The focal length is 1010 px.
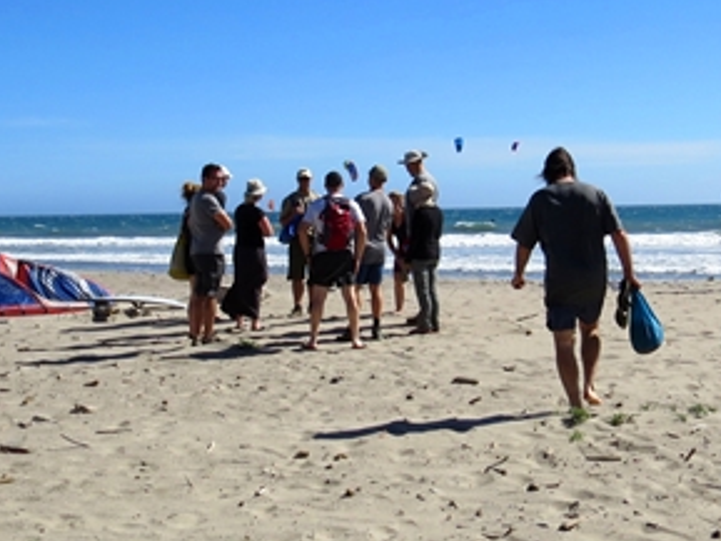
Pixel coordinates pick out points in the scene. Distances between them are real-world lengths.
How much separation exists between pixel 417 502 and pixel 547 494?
0.61 m

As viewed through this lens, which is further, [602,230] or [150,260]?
[150,260]

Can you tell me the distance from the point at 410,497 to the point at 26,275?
9.76 metres

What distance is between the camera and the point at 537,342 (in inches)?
372

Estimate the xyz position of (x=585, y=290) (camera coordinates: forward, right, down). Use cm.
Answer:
(599, 134, 12)

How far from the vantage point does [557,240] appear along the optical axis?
600 cm

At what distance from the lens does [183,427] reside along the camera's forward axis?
256 inches

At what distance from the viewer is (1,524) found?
186 inches

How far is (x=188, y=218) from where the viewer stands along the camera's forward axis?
30.8 ft

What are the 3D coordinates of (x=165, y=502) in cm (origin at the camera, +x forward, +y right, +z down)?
(499, -91, 109)

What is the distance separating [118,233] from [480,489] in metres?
63.4

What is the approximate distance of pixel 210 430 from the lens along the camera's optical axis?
6413 millimetres

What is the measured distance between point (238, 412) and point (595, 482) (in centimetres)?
272

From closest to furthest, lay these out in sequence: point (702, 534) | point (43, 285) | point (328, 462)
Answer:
point (702, 534), point (328, 462), point (43, 285)

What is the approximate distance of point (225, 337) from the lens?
10.2 meters

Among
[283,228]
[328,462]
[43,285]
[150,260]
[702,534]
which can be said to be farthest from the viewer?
[150,260]

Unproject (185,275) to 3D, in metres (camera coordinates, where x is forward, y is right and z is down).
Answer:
(9.57, -1.61, 0.04)

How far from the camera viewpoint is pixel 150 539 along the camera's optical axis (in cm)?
447

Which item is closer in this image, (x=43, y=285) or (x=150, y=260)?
(x=43, y=285)

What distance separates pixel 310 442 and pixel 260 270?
4.17 m

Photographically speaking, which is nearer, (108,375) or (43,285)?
(108,375)

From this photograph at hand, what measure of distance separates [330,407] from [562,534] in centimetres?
280

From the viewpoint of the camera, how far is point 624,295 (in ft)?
20.9
